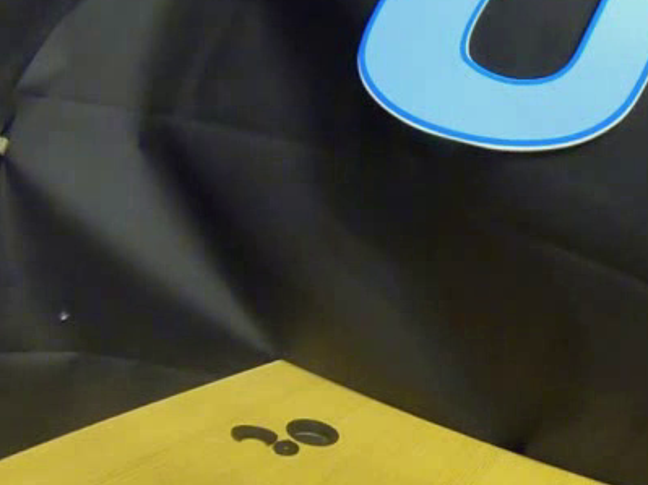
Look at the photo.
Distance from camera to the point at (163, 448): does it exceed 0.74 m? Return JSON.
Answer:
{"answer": false}
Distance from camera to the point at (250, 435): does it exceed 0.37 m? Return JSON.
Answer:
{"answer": true}
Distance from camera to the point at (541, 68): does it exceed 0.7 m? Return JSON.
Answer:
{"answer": false}
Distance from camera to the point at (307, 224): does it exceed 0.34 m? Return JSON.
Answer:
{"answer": true}
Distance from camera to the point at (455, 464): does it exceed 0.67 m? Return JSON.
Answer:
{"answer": false}
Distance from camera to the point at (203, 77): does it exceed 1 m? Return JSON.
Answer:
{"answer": false}
